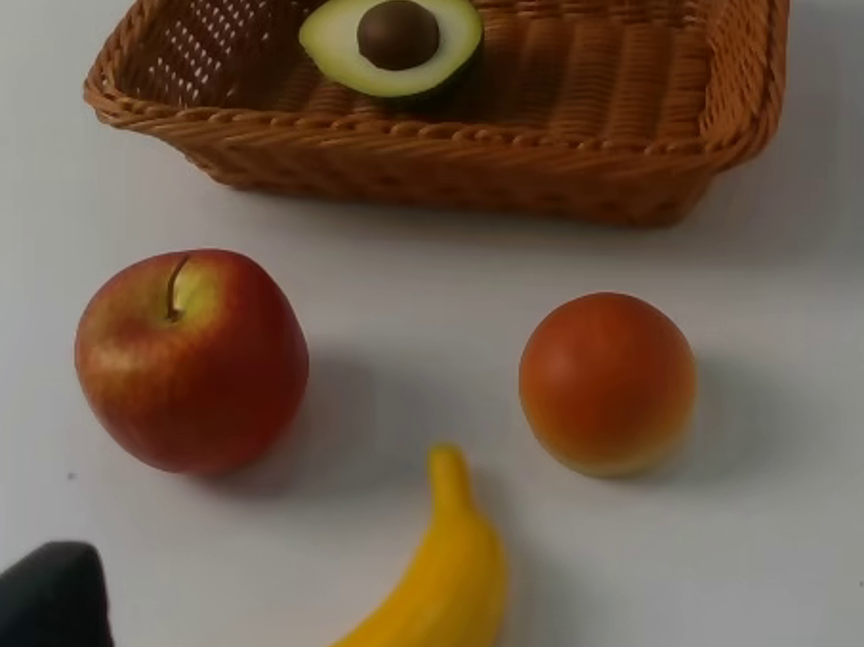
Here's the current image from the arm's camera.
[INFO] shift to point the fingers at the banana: Left by 4 cm / down by 17 cm.
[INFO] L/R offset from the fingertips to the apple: Left by 11 cm.
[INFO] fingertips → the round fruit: 28 cm.
